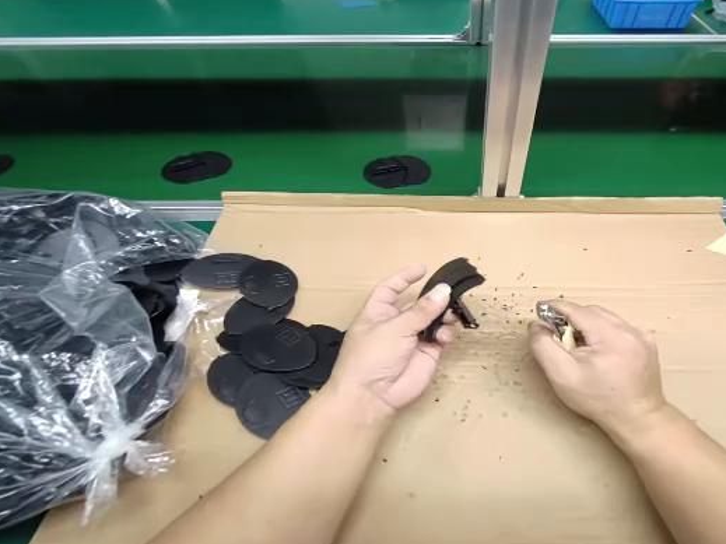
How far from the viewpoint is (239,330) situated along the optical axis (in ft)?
1.405

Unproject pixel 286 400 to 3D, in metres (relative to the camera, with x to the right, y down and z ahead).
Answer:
(-0.056, 0.133, 0.376)

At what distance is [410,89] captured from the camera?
1.486 meters

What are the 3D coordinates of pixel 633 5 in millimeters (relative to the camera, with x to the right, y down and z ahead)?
(545, -723, 758)

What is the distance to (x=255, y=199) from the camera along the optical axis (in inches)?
20.81

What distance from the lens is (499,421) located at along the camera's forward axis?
1.108 feet

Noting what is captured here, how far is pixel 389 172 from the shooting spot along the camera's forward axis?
0.554m

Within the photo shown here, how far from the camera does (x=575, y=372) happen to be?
279mm

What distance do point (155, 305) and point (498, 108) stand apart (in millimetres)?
373

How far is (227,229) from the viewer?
0.508 meters

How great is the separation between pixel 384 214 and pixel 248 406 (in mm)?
274

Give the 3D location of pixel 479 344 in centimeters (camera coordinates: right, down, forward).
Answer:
(10.5, 8.6, 38.5)

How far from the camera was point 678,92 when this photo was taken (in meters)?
1.312

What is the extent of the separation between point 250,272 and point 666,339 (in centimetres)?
41.2

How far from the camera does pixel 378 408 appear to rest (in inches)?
11.75
